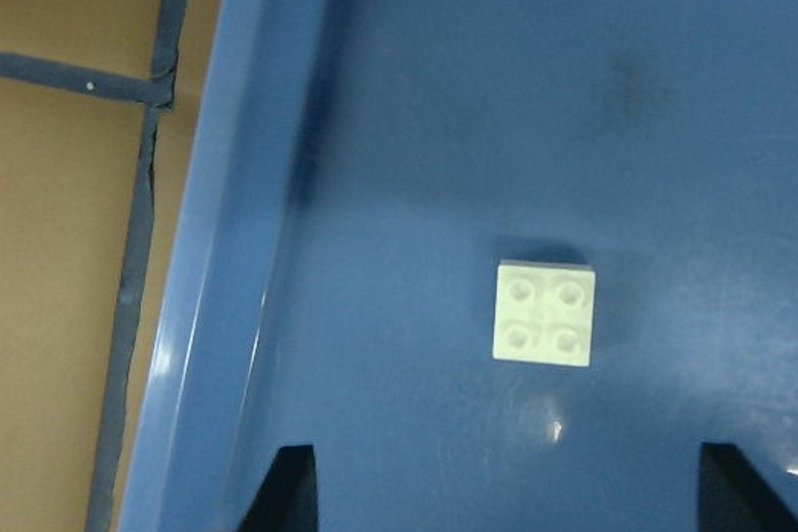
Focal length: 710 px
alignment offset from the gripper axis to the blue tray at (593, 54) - Right: 38 mm / up: 102 mm.
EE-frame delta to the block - Right: 17 mm / up: 7 mm / forward: 95 mm.
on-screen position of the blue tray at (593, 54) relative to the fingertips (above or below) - Above.
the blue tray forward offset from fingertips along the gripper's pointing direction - 116 mm.
